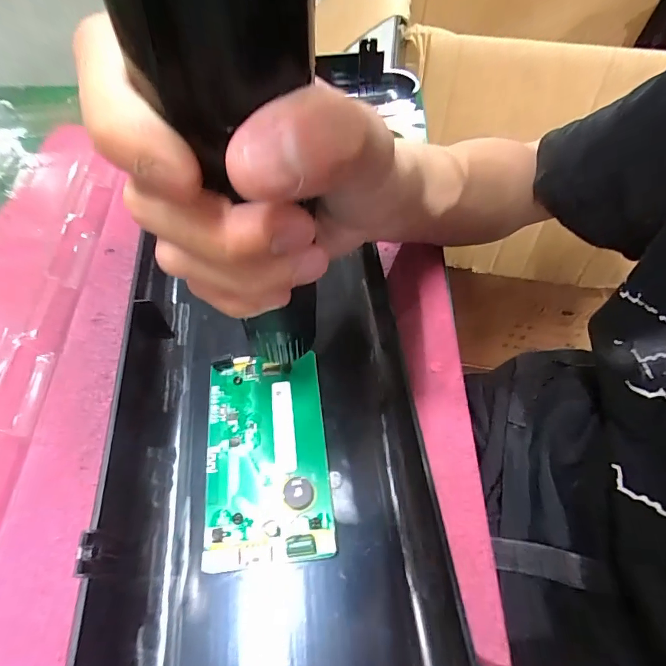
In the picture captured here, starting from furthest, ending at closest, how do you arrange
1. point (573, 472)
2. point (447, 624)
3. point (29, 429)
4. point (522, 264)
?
point (522, 264)
point (573, 472)
point (29, 429)
point (447, 624)

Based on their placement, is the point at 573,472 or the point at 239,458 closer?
the point at 239,458

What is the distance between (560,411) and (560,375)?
0.035 meters

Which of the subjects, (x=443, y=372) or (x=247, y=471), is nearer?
(x=247, y=471)

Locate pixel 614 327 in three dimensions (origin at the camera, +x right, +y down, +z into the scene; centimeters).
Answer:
(21.2, -0.4, 31.2)

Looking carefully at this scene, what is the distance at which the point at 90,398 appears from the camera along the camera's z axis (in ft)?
0.782

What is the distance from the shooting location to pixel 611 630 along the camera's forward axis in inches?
12.16

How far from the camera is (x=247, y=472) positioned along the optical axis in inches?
8.16

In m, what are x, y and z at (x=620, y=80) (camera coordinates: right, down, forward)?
(0.267, -0.235, 0.385)

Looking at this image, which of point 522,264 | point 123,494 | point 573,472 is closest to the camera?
point 123,494

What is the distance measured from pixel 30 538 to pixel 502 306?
619 mm

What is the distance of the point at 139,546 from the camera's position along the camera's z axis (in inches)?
7.50

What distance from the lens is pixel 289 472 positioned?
207 mm

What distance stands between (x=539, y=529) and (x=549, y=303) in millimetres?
382

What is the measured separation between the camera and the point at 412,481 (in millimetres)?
207

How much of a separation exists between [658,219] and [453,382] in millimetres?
164

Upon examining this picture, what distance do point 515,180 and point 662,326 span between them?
0.461 feet

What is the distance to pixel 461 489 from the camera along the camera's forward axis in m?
0.209

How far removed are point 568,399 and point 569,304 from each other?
0.297 metres

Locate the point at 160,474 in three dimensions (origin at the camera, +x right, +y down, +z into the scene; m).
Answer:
(-0.087, 0.072, 0.210)

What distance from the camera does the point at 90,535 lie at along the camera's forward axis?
0.499 ft

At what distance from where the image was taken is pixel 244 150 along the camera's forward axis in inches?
3.45
